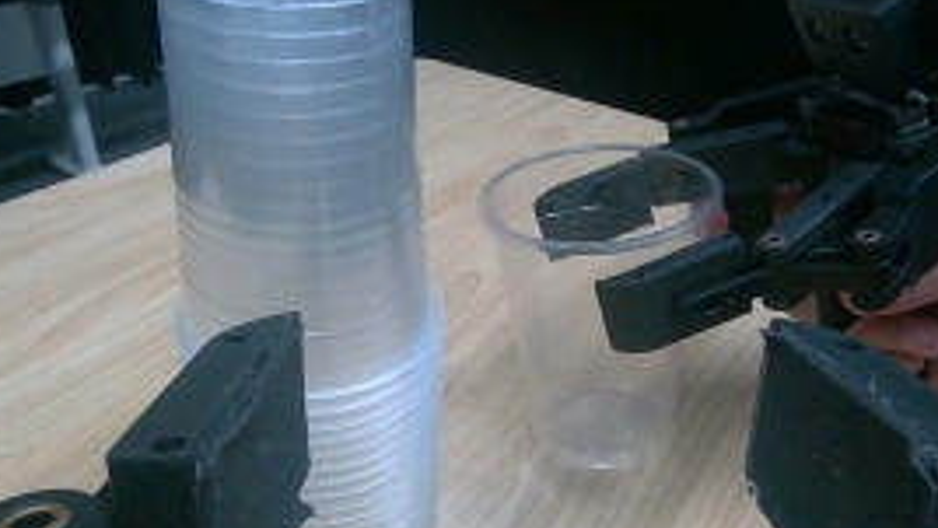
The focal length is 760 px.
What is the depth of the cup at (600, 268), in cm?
25.8
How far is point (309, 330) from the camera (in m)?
0.172
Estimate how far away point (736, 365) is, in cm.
34.4
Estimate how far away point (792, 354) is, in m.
0.091
